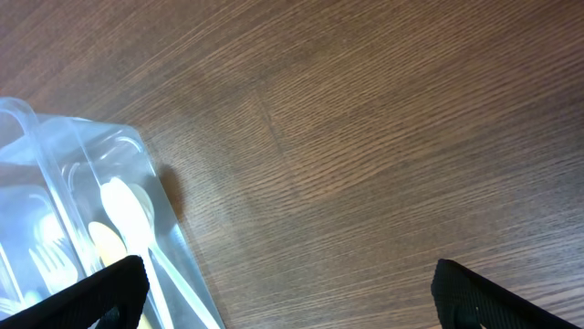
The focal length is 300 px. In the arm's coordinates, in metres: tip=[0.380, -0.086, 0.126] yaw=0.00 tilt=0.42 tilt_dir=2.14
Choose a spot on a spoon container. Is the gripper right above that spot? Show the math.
Spoon container: pixel (82, 210)
Where the gripper would land: (332, 194)
Error right in the picture: about -0.251 m
Error up in the picture: about -0.029 m
Picture right, in the arm's axes = (cos(yaw), sin(yaw)) = (cos(0.00), sin(0.00)) = (1.000, 0.000)
Picture up, in the arm's axes = (-sin(yaw), cos(yaw)) = (0.000, 1.000)
Move = error right * picture right + error up * picture up = -0.251 * (1.000, 0.000) + (-0.029) * (0.000, 1.000) = (-0.251, -0.029) m
New position = tip + move = (0.380, -0.086) + (-0.251, -0.029) = (0.129, -0.115) m
Distance to move = sqrt((-0.251)^2 + (-0.029)^2) = 0.253 m
Lined up (within 0.02 m)? 0.253 >= 0.02, so no
